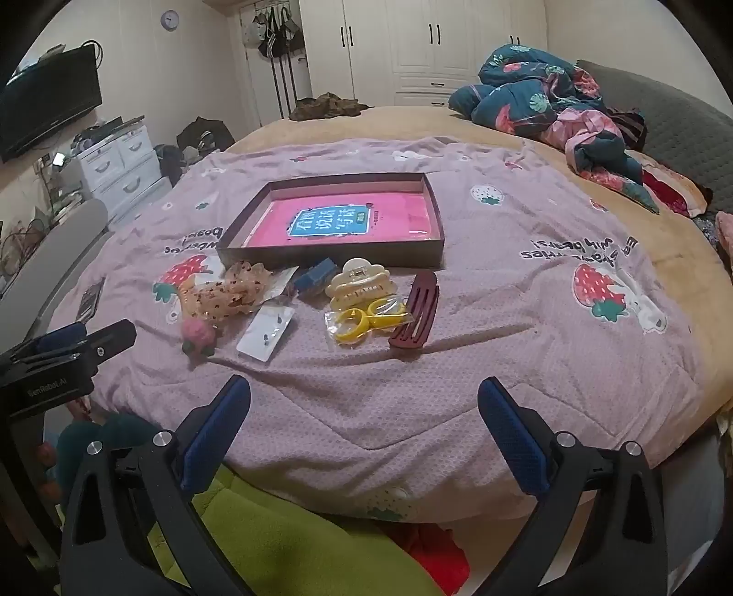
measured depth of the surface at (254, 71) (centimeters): 231.3
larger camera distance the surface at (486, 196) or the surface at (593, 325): surface at (486, 196)
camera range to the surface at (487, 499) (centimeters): 17.5
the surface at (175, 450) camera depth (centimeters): 5.9
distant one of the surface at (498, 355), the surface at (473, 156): surface at (473, 156)
